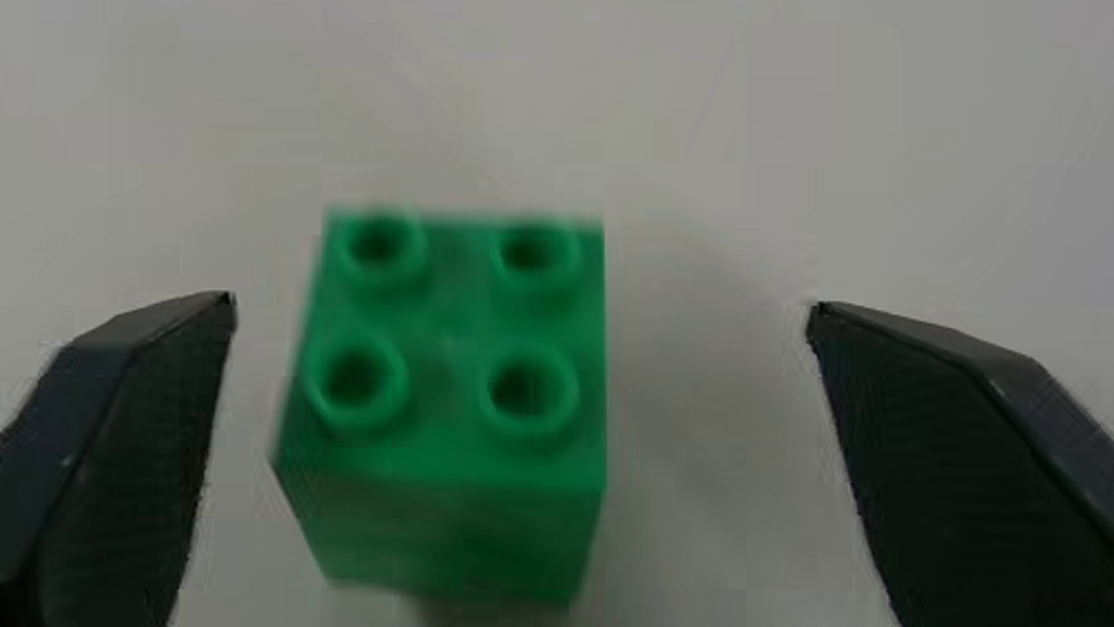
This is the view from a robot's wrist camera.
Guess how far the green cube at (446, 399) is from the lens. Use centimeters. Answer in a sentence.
The camera is separated from the green cube at (446, 399) by 9.2 cm.
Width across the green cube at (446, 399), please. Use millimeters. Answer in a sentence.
To grasp the green cube at (446, 399), the gripper must open about 33 mm.
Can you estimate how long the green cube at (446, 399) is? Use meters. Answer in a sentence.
Along its longest axis, the green cube at (446, 399) measures 0.047 m.
